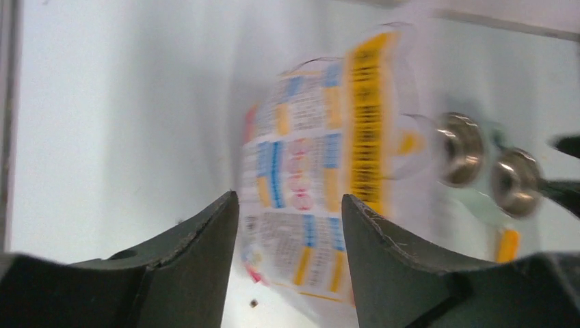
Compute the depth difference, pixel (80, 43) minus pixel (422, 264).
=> 33.9 centimetres
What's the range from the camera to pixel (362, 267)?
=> 10.5 centimetres
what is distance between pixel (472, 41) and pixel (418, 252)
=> 69.4 centimetres
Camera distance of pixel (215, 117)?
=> 44.7 centimetres
